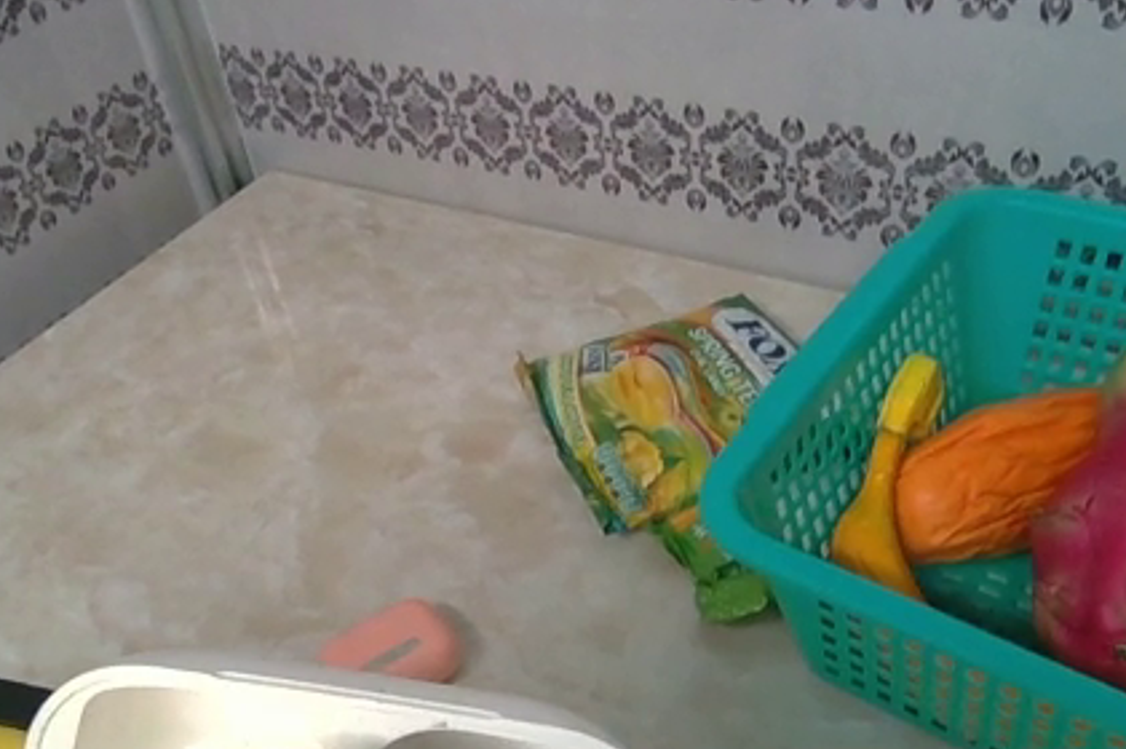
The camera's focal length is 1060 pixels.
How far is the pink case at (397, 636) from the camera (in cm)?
46.5
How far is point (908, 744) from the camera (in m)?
0.403
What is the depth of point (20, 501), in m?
0.600
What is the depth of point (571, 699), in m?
0.444
